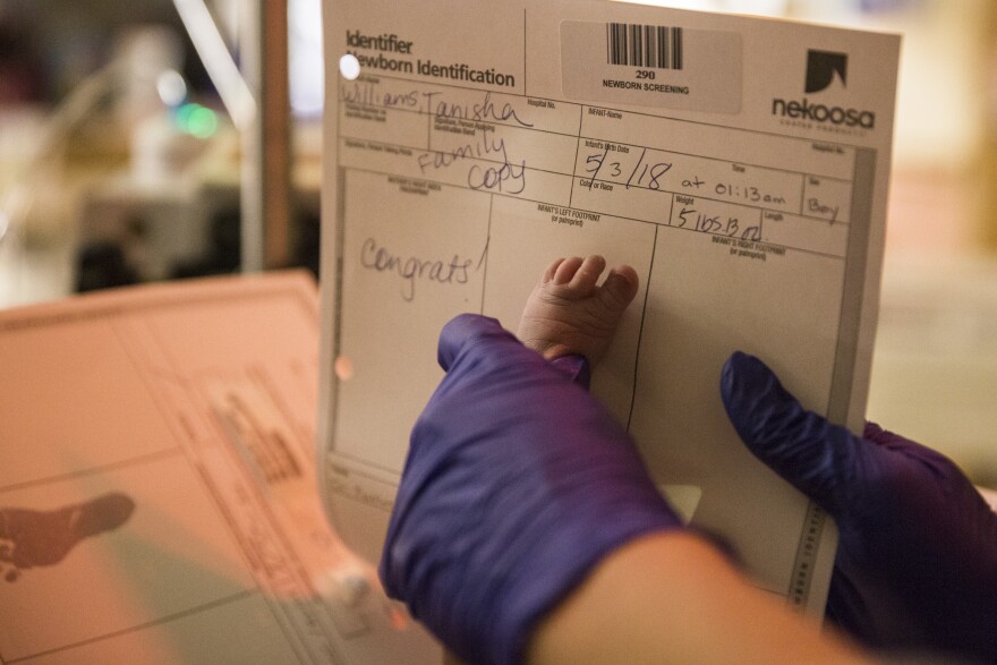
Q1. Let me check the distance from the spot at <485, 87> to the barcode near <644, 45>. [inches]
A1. 2.6in

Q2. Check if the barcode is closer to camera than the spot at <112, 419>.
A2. Yes

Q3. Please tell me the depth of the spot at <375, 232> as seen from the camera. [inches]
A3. 22.3in

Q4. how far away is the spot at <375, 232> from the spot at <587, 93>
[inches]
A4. 4.5in

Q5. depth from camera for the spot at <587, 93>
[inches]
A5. 19.8in

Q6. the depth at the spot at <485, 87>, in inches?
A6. 20.5in

